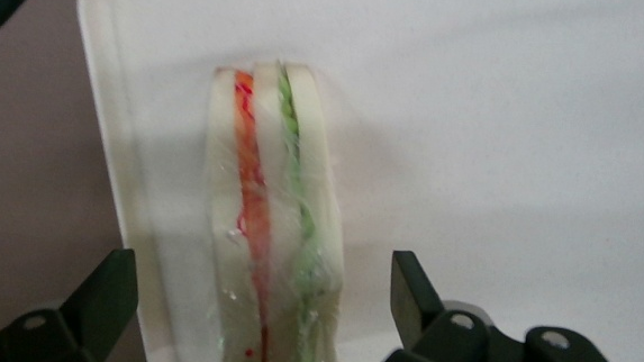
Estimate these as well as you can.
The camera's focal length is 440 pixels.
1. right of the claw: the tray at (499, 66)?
Yes
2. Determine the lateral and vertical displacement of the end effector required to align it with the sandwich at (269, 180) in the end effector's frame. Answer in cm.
Right: 0.1 cm / up: 2.8 cm
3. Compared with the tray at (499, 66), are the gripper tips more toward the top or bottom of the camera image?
Bottom
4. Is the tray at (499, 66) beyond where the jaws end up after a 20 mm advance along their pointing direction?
Yes
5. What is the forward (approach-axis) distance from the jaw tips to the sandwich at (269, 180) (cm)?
0.7 cm
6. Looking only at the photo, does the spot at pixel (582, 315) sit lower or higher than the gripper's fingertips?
Lower
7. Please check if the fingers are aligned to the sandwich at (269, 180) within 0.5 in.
No
